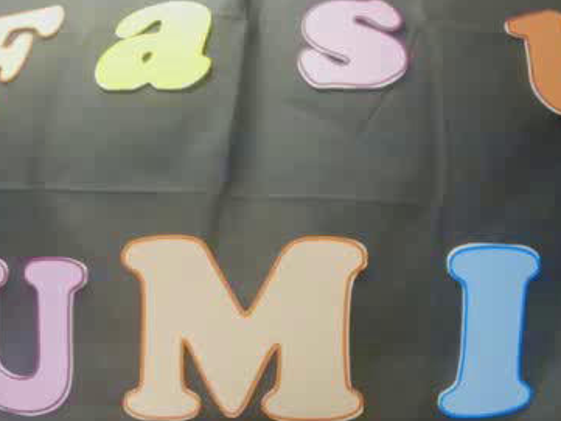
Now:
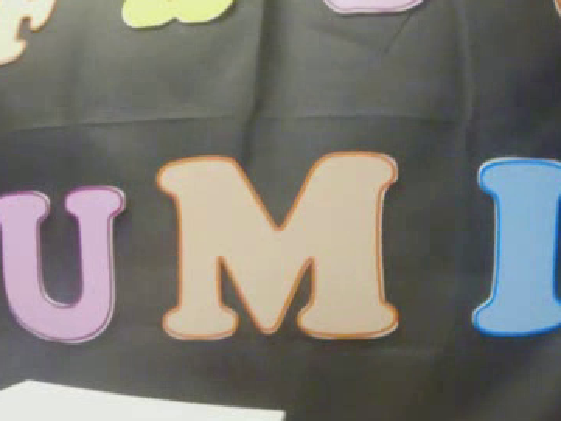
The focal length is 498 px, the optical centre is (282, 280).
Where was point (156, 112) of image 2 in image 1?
[124, 183]
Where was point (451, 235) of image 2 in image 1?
[418, 320]
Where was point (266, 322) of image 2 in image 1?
[229, 405]
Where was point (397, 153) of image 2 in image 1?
[366, 238]
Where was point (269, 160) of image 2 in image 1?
[237, 242]
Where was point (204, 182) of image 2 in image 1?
[170, 261]
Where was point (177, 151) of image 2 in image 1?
[144, 226]
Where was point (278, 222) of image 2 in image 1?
[245, 307]
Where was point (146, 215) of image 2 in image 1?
[109, 291]
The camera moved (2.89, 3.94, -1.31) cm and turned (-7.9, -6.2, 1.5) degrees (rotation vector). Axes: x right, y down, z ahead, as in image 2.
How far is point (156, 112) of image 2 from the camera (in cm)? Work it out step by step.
Same point in image 1: (124, 183)
Lens distortion: too large to triangulate
Estimated depth ≈ 77.4 cm
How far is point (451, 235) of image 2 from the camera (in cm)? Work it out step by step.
Same point in image 1: (418, 320)
Lens distortion: too large to triangulate
Estimated depth ≈ 72.2 cm
